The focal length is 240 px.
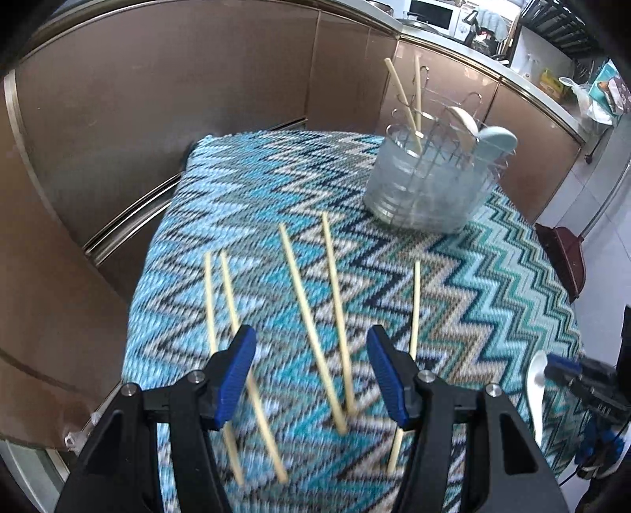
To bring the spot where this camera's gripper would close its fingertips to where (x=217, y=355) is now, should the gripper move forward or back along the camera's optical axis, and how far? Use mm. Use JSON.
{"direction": "back", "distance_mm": 39}

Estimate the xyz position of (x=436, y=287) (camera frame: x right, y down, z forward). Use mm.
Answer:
(121, 21, 215)

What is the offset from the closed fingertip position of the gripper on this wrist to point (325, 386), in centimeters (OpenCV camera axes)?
(0.9, 4.9, 2.3)

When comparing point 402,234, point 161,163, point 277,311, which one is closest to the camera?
point 277,311

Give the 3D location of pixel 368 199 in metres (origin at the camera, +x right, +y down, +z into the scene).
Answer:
(0.063, -0.075, 0.260)

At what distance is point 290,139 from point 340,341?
31.8cm

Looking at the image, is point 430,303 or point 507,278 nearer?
point 430,303

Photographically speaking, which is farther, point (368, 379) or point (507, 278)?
point (507, 278)

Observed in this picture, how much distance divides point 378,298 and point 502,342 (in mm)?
148

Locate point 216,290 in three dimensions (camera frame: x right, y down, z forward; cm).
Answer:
(-7.9, 2.1, 19.0)

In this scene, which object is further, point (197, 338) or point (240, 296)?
point (240, 296)

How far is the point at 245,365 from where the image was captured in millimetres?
102

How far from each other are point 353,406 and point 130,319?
197 millimetres

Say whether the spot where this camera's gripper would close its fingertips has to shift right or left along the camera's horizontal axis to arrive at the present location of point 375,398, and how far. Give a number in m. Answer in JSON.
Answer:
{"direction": "right", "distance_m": 0.046}

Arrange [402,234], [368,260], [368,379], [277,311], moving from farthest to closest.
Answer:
1. [402,234]
2. [368,260]
3. [277,311]
4. [368,379]

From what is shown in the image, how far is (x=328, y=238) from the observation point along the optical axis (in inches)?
9.17

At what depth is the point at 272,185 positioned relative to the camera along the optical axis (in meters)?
0.277

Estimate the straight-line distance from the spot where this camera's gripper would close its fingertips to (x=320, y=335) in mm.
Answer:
51

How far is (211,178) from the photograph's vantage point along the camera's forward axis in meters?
0.279

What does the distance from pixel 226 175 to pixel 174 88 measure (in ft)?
0.543

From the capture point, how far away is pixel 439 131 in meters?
0.159

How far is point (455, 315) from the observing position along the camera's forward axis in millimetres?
199

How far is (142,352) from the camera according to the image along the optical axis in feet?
0.486

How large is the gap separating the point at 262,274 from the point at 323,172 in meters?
0.173

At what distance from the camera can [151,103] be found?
21.6 cm

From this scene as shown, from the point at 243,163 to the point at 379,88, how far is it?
84.3cm

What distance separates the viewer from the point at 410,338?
18.2 cm
